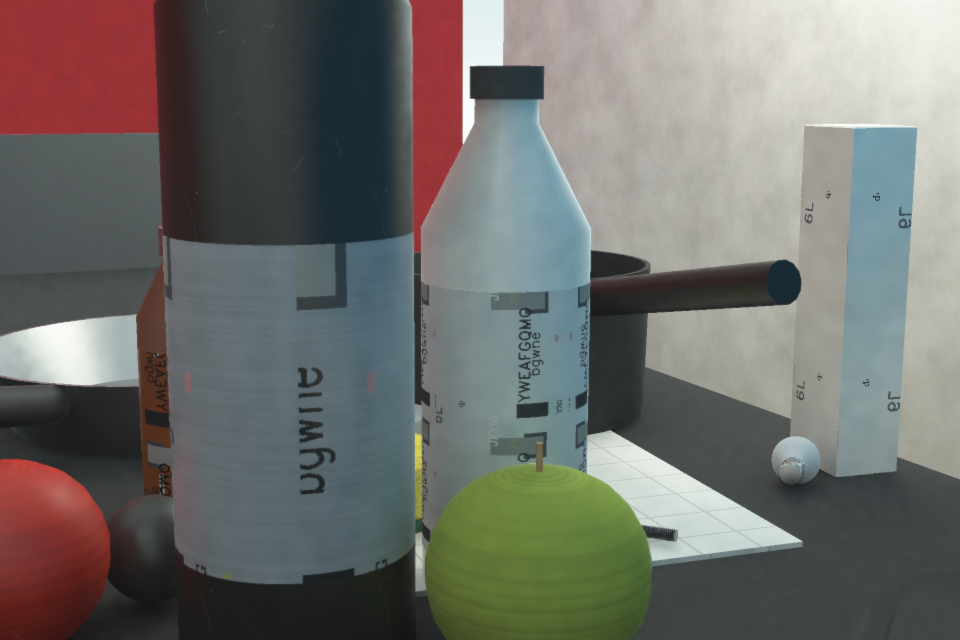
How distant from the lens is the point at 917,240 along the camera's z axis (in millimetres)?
1044

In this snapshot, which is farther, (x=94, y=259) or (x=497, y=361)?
(x=94, y=259)

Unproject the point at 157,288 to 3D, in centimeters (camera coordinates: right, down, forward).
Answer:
(-15.1, -1.5, 60.8)

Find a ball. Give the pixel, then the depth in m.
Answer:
(143, 549), 0.504 m

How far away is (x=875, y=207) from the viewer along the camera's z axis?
683 mm

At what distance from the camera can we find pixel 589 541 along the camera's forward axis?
432 mm

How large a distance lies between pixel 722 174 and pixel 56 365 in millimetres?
681

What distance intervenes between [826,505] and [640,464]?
10.7cm

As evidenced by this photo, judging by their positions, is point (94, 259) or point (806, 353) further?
point (94, 259)

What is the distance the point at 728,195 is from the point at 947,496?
2.075ft

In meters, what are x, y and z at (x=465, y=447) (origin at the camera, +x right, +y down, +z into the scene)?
(-0.006, 0.051, 0.515)

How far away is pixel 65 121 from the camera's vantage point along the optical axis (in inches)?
144.77

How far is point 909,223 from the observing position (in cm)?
69.1

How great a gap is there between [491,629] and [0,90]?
11.057 ft

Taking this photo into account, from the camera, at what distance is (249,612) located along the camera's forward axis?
44.2cm

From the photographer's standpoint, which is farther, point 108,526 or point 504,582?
point 108,526

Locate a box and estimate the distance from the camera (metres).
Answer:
[853,293], 0.688 metres

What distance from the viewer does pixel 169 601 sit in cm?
53.3

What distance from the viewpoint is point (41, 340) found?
87.7cm
